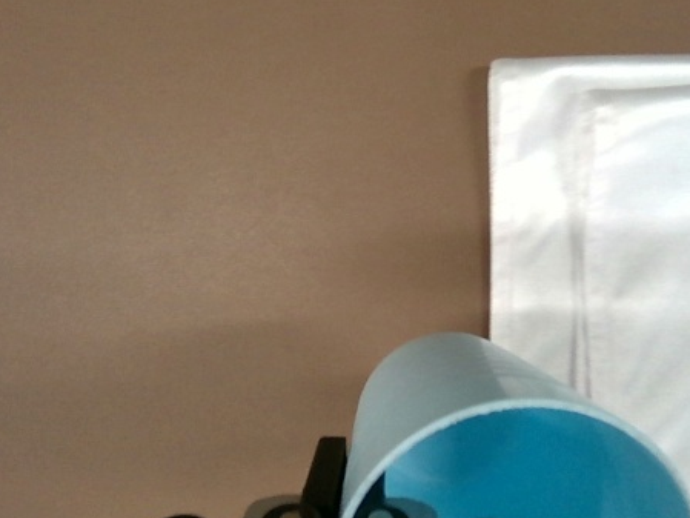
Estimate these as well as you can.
Let me know the depth of point (x=421, y=305).
Answer: 0.288 m
How do point (x=444, y=484) and point (x=526, y=189) compare, which is closer to the camera?
Answer: point (x=444, y=484)
Is point (x=526, y=29) farther from the camera than point (x=395, y=355), or is it the other way around?
Answer: point (x=526, y=29)
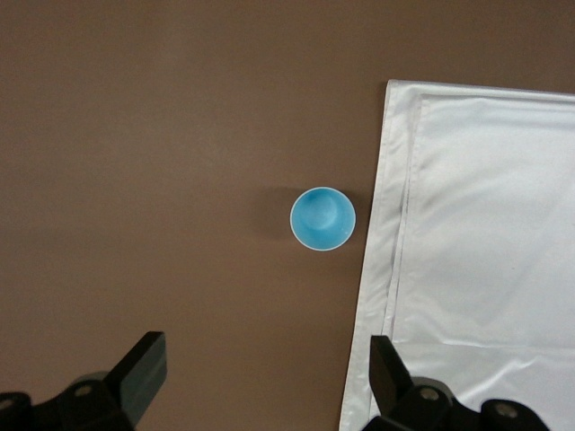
Let me know the depth of point (x=440, y=356).
Answer: 0.513 m
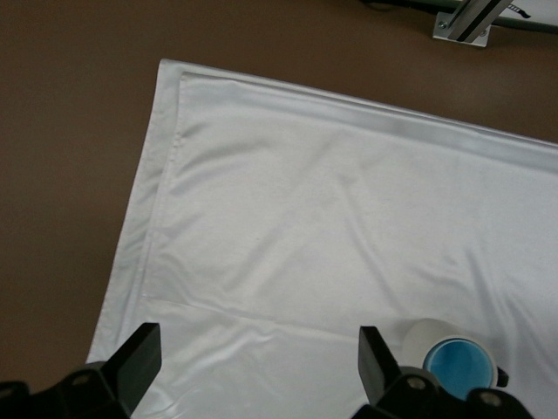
Let me know the depth of point (x=529, y=242).
Answer: 0.489 m
